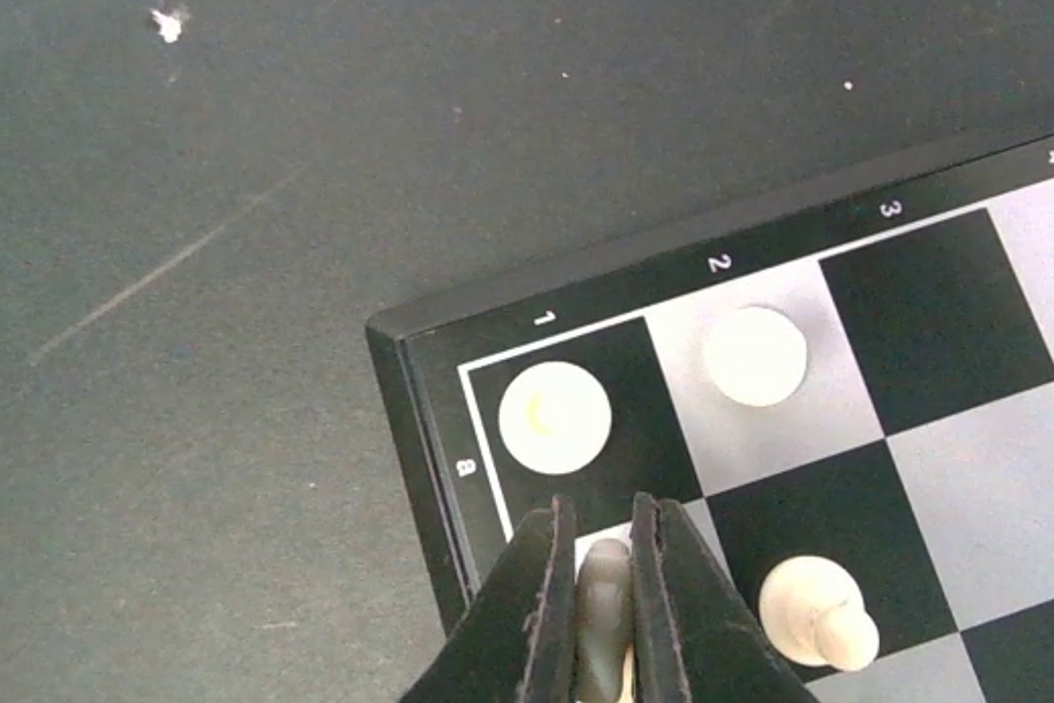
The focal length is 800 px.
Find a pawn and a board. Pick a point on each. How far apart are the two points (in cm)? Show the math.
Pawn: pixel (815, 614), depth ≈ 12.0 cm
Board: pixel (1004, 439), depth ≈ 13.0 cm
Offset in the image plane ≈ 4.2 cm
Depth offset = 13.0 - 12.0 = 1.0 cm
Distance = √(offset in the image plane² + depth offset²) = √(4.2² + 1.0²) = 4.3 cm
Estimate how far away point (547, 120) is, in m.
0.160
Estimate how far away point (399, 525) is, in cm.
14.5
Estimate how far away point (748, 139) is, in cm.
15.8
